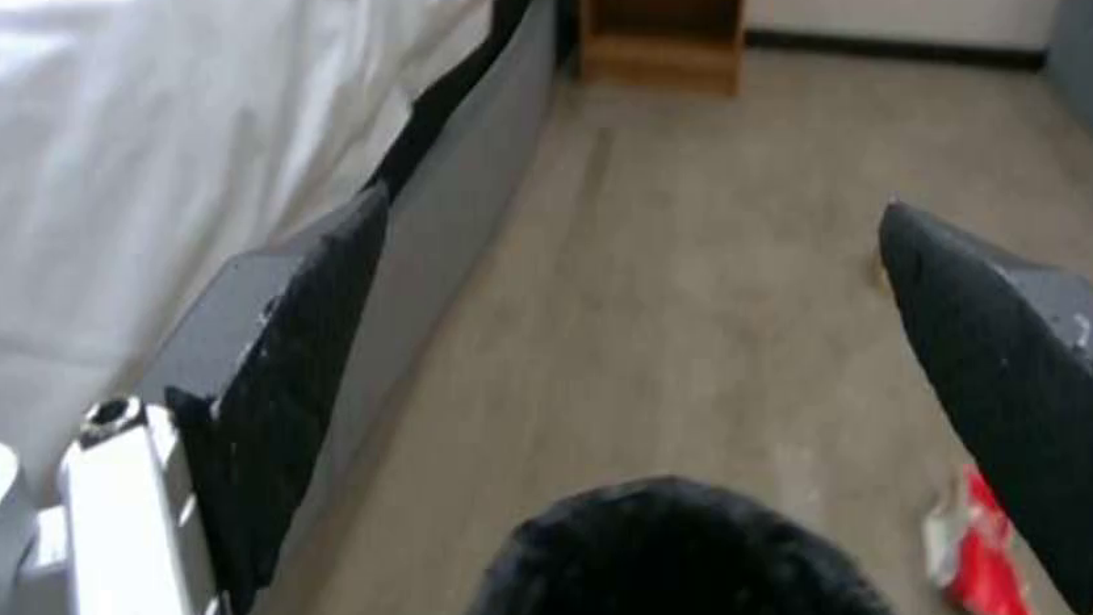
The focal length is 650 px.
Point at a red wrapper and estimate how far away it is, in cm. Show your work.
Position in the image: (984, 563)
Edge pixels: (924, 572), (1011, 551)
Size in the image = √((1011 - 924)² + (572 - 551)²) = 89 px
True size ≈ 9.0 cm
Depth = focal length · true size / size in the image = 650 · 9.0 / 89 = 65.7 cm
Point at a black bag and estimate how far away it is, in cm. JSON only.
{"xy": [671, 570], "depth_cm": 39.2}
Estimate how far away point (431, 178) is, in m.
0.879
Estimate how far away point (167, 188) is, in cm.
38.4
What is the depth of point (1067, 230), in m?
1.166
